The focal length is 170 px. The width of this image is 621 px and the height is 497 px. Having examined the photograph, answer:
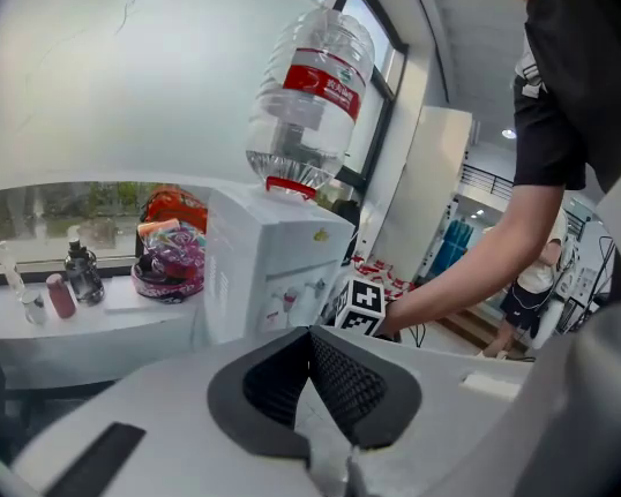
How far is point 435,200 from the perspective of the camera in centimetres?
111.5

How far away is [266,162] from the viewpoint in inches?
12.57

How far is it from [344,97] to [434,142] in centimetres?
130.0

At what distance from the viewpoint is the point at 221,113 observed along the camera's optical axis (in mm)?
592

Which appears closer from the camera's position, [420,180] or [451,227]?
[420,180]

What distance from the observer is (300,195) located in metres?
0.366

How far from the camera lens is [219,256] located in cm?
38.4

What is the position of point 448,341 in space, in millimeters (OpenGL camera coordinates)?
(1403, -982, -1406)

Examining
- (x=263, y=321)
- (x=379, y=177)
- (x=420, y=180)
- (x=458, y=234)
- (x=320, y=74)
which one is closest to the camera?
(x=320, y=74)

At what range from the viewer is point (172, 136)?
514 millimetres

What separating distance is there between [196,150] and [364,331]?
878 millimetres

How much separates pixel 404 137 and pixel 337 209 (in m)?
0.877

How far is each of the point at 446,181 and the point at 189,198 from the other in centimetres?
158.9

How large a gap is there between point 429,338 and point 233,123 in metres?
2.244

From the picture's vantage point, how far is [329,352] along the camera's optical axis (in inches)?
3.23

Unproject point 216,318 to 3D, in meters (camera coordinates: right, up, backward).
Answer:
(-0.277, -0.212, -0.465)

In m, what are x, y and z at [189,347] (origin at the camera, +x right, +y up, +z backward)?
(-0.486, -0.412, -0.578)

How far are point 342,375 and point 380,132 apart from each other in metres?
1.725

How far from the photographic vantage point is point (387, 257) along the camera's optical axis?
1416 mm

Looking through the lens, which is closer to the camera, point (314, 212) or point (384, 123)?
point (314, 212)

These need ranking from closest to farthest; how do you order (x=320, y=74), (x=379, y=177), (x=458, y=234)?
(x=320, y=74) → (x=379, y=177) → (x=458, y=234)

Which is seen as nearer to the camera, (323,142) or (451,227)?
(323,142)

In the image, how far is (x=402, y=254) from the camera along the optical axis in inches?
52.23
